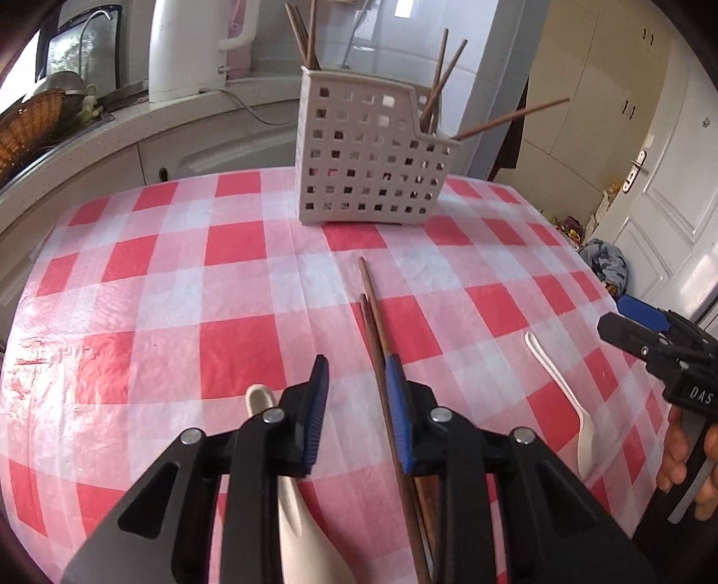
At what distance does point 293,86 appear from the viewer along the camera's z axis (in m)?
0.412

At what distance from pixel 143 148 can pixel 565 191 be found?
242.0 centimetres

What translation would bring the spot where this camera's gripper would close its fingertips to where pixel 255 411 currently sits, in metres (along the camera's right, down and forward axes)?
(-0.055, 0.028, 0.003)

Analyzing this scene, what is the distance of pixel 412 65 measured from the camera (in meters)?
0.396

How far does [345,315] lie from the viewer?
0.201 m

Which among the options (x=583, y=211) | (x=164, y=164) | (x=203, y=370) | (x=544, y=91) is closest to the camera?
(x=203, y=370)

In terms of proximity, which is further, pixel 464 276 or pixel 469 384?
pixel 464 276

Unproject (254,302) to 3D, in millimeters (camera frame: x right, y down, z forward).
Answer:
(-76, 5, 194)

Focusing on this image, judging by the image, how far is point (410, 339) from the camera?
0.198 m

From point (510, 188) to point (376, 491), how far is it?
1.902 ft

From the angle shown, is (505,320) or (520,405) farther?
(505,320)

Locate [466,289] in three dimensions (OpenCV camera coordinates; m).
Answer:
(0.101, -0.005, 0.245)

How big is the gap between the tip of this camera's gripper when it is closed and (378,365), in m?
0.050

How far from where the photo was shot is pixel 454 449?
6.1 cm

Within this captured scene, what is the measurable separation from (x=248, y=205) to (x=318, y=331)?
6.76 inches

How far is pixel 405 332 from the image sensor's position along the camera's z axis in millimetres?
201

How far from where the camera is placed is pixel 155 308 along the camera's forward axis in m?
0.170

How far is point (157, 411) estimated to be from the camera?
0.414ft

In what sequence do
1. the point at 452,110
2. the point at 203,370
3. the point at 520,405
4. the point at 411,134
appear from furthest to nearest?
the point at 452,110, the point at 411,134, the point at 520,405, the point at 203,370

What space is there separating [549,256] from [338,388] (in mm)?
353

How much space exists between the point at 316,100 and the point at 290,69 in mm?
604

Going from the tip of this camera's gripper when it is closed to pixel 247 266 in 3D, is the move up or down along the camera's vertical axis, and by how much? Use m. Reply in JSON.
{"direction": "up", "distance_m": 0.059}

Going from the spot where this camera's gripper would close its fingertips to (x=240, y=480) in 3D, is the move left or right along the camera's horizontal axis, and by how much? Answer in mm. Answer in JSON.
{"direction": "left", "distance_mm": 27}

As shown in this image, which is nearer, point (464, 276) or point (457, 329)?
point (457, 329)

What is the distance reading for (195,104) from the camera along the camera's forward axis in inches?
11.57

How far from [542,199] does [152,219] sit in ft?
7.831

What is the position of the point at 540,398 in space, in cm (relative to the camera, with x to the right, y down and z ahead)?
(15.0, 8.4, 18.0)
